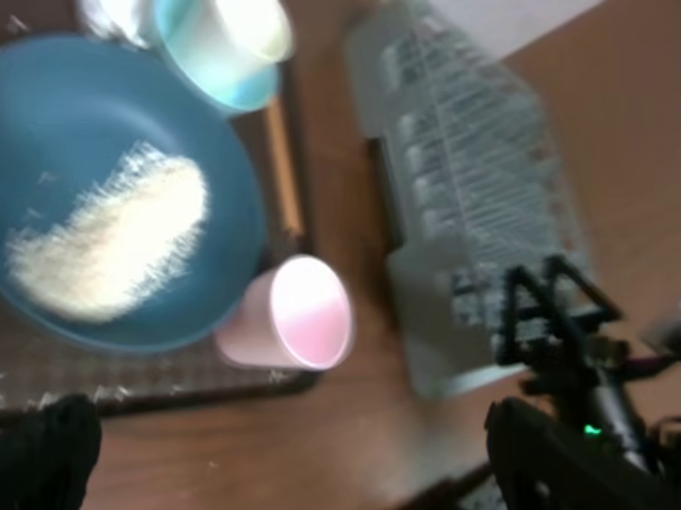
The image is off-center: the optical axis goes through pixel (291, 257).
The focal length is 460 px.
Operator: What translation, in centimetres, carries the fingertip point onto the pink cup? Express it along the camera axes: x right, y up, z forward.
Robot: (-0.3, -1.5, 21.4)
